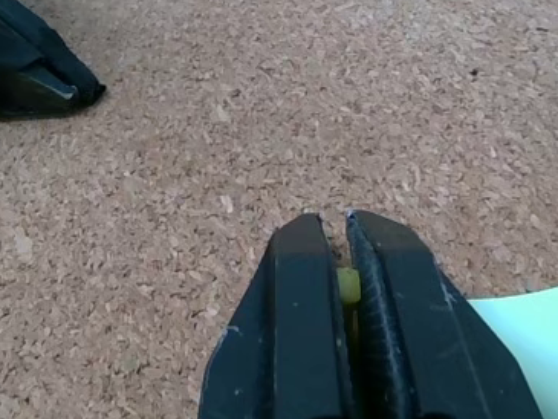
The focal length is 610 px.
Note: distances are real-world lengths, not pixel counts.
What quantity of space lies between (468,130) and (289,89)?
40 millimetres

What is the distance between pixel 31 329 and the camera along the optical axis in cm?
10.7

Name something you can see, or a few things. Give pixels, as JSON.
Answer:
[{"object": "small yellow pushpin", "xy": [347, 289]}]

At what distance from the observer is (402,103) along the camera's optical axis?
0.13m

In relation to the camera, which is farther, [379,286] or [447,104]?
[447,104]

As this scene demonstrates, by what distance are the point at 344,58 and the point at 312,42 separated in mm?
10

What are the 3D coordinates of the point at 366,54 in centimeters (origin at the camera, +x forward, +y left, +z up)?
(13.9, -2.0, 3.6)

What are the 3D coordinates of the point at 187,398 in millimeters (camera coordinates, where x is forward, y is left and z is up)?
(95, 14, -29)

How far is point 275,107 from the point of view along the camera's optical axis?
0.434ft

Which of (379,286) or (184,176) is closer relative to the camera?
(379,286)

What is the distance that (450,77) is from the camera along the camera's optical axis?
131 mm

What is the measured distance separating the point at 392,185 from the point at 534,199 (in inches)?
1.00

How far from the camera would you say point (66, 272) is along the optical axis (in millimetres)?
113

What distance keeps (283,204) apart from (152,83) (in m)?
0.05

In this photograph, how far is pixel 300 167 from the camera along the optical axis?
0.12m

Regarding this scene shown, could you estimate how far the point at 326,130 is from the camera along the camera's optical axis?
4.97 inches

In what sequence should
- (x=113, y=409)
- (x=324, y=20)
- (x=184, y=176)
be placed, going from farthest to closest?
1. (x=324, y=20)
2. (x=184, y=176)
3. (x=113, y=409)

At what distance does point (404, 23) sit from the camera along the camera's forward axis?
0.14 m
